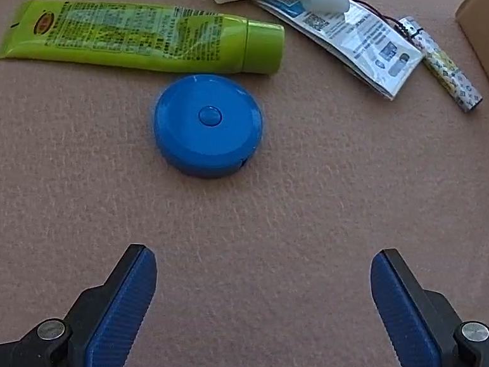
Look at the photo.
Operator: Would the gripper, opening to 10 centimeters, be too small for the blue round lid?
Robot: No.
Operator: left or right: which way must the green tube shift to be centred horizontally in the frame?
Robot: Right.
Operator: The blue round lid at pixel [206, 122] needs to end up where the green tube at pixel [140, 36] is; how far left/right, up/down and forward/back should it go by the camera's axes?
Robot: 3.8 centimeters left, 4.6 centimeters up, 1.6 centimeters forward.
